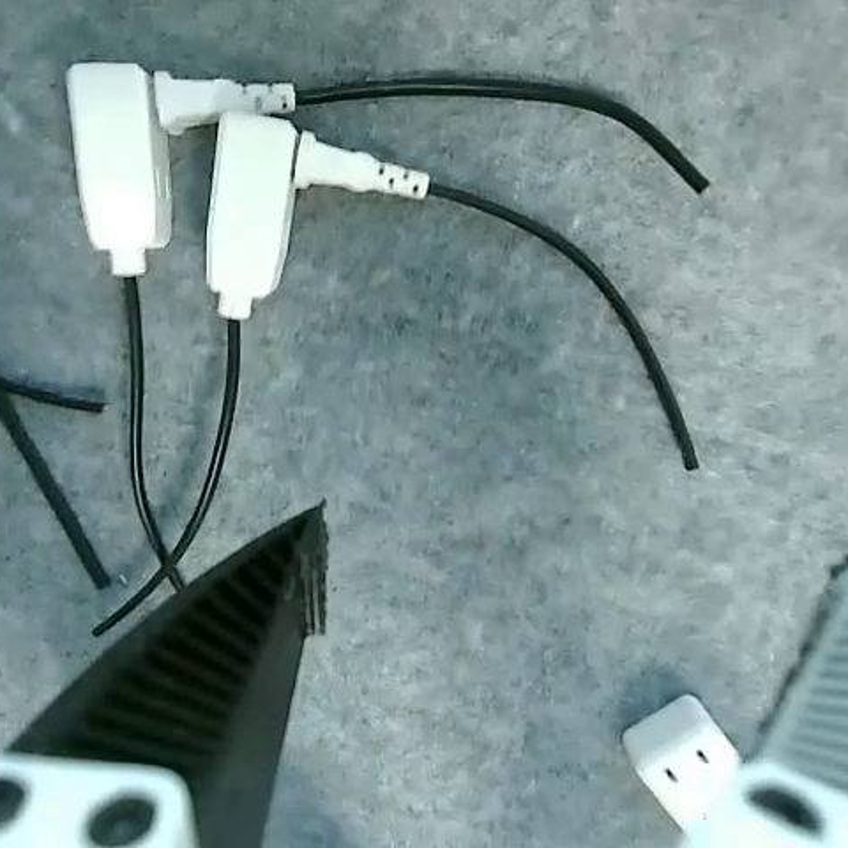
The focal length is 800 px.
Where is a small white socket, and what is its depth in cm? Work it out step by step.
Position in the image: (681, 762)
Endpoints: (647, 785), (722, 729)
Size in the image = sqrt((722 - 647)^2 + (785 - 729)^2) = 94 px
Actual size: about 2.8 cm
Depth = focal length * actual size / size in the image = 800 * 2.8 / 94 = 23.8 cm
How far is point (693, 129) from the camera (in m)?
0.205
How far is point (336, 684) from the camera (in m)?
0.248
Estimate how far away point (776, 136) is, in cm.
20.4
